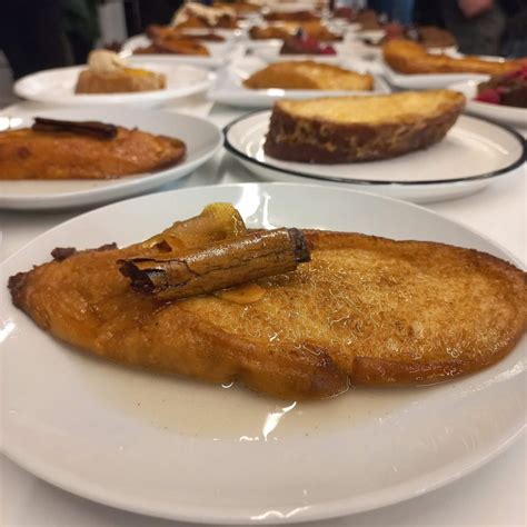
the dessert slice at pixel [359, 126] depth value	51 cm
